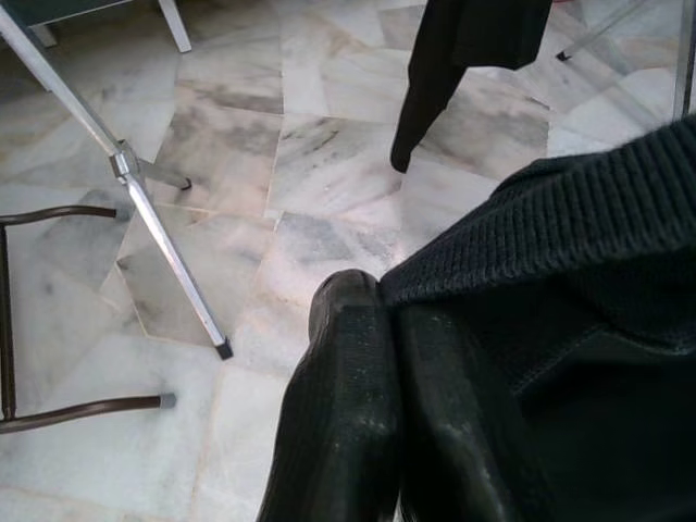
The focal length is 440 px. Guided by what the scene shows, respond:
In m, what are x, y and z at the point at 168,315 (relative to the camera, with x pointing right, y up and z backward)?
(-0.350, -0.107, -0.849)

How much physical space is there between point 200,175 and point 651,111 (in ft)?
3.542

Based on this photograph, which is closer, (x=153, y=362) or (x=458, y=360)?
(x=458, y=360)

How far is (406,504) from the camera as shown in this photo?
61 millimetres

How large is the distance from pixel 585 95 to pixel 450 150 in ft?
1.285

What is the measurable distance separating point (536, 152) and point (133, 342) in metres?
0.936

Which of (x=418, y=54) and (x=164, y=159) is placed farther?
(x=164, y=159)

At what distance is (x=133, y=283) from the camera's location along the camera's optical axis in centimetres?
88.8

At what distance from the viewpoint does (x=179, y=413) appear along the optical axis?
0.762 meters

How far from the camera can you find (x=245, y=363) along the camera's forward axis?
0.797 metres

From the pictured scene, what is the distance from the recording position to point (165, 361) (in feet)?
2.645

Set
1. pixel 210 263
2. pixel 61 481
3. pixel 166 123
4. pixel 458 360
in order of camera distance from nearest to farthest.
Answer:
pixel 458 360, pixel 61 481, pixel 210 263, pixel 166 123

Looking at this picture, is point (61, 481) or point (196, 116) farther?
point (196, 116)

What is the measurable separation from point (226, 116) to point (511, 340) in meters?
1.158

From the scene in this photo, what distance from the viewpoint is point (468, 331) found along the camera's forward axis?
68 millimetres

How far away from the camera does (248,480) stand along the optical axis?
711mm

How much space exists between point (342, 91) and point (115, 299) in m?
0.736

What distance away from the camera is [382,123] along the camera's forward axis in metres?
1.080

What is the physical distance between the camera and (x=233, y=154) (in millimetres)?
1055

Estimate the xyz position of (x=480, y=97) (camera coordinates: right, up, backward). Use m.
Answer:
(0.327, 0.409, -1.104)

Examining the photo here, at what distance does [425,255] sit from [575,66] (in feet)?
4.310

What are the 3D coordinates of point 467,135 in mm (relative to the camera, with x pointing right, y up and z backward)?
(276, 294, -1038)

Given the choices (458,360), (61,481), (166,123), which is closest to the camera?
(458,360)
